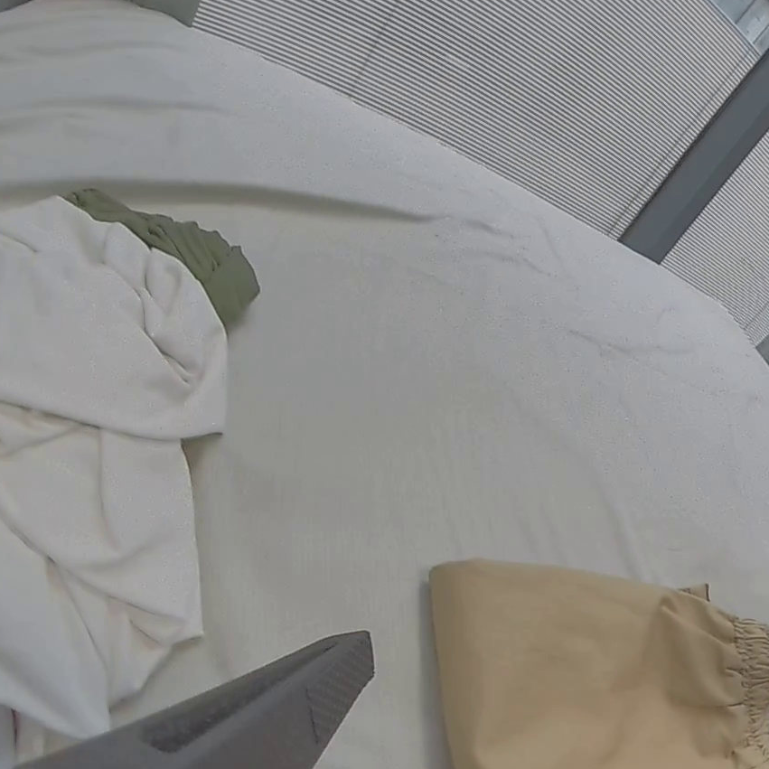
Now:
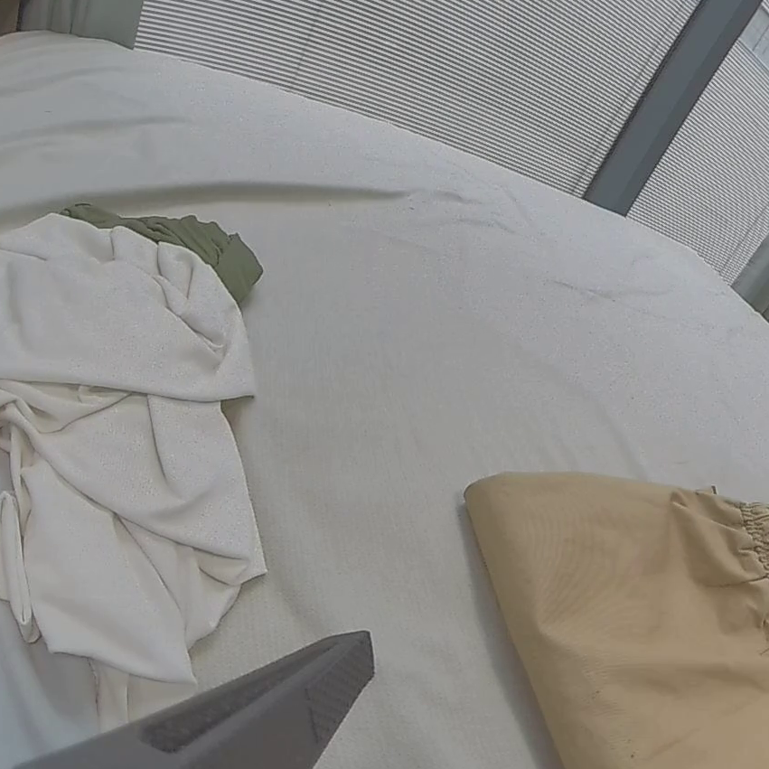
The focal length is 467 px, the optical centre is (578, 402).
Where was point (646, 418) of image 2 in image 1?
[646, 496]
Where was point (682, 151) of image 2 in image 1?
[725, 205]
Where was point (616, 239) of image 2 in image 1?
[646, 289]
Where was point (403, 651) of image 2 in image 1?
[333, 741]
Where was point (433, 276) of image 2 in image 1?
[444, 313]
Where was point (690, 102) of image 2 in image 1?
[740, 158]
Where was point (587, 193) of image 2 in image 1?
[624, 236]
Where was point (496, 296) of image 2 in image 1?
[508, 343]
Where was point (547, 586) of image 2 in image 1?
[499, 694]
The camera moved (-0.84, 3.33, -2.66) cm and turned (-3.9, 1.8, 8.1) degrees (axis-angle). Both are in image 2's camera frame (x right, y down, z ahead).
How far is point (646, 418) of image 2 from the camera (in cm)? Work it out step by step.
Match in image 1: (646, 496)
Lens distortion: small
Without the rotation = (646, 496) rotated by (3.9, -1.8, -8.1) degrees = (641, 454)
Disparity in y = 454 - 418 = 36 px
Pixels from centre = 454 - 402 = 52 px
Depth = (focal length · move down - pixels from centre · move ahead) / disparity = (467 · 3.33 - 52 · (-2.66)) / 36 = (1555.11 - (-138.32)) / 36 = 1693.43 / 36 = 47.0 cm
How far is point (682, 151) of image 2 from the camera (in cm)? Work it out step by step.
Match in image 1: (725, 205)
Lens distortion: too large to triangulate
Depth ≈ 136.0 cm
